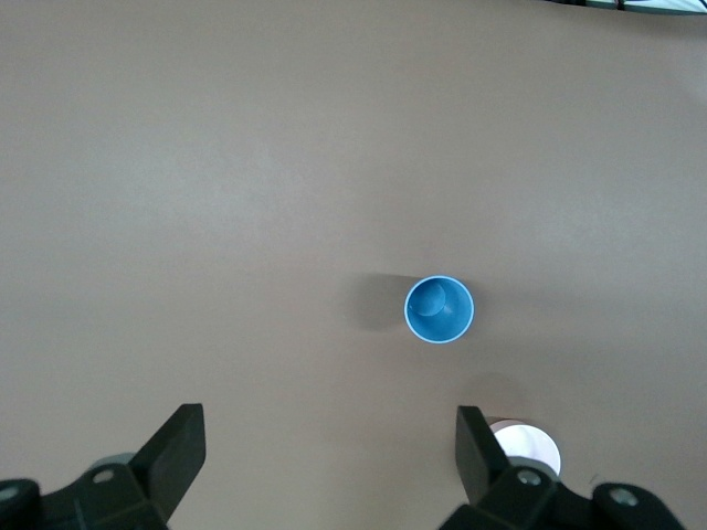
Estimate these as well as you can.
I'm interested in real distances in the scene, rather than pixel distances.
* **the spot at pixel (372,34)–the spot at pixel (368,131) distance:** 133 mm
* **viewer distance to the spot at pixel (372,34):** 590 mm
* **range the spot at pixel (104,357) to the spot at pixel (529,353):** 626 mm
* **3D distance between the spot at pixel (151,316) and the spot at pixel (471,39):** 601 mm
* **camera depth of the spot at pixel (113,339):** 622 mm
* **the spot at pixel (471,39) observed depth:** 592 mm
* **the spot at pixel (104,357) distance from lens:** 624 mm
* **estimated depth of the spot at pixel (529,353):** 629 mm
